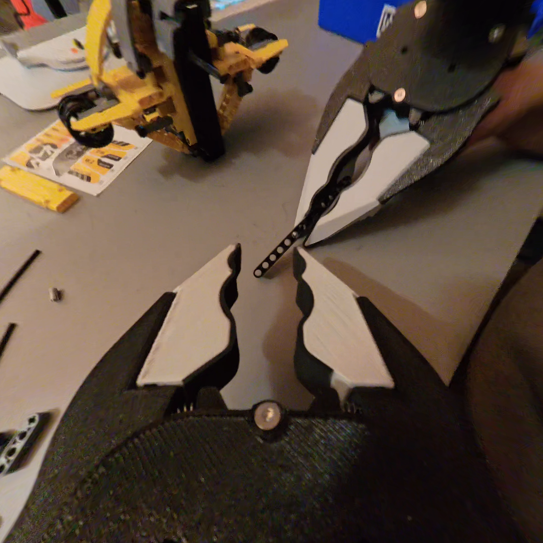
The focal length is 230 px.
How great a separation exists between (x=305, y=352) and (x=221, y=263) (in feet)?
0.205

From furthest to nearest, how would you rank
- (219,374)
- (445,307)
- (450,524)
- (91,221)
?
(91,221)
(445,307)
(219,374)
(450,524)

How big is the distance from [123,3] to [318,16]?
44.8 cm

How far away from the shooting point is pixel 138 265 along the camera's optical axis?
19.0 cm

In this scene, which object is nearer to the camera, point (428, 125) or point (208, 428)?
point (208, 428)

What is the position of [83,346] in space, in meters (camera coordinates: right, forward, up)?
(-0.133, 0.161, -0.053)

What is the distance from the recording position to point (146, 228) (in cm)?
20.6

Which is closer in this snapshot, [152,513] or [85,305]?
[152,513]

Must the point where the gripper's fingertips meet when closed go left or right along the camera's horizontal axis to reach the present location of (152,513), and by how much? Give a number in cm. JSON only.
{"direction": "left", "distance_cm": 2.0}

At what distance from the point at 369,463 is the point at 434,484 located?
11 millimetres

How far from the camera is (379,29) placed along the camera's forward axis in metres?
0.335

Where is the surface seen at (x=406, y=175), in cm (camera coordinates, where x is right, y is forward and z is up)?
(8.4, 14.2, 6.0)

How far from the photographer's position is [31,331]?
0.543 ft

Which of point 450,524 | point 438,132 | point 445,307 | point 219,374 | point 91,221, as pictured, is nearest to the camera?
point 450,524

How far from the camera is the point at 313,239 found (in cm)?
18.5

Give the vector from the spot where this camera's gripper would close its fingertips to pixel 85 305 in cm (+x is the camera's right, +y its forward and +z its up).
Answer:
(-14.2, 2.2, -4.1)

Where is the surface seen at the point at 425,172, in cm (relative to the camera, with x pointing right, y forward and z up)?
(9.2, 13.7, 5.9)

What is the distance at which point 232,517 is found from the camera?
39 mm

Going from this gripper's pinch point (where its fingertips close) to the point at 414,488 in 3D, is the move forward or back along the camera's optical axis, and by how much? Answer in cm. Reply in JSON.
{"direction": "back", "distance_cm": 11.1}

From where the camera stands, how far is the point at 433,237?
7.92 inches

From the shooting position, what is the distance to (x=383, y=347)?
0.073m

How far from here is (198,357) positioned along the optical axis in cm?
6.9

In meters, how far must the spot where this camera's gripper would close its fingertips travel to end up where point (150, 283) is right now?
0.104

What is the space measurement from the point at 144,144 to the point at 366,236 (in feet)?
0.851

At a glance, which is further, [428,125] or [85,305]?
[85,305]

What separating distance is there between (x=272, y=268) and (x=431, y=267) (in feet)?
0.432

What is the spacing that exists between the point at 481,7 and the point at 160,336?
21.6 cm
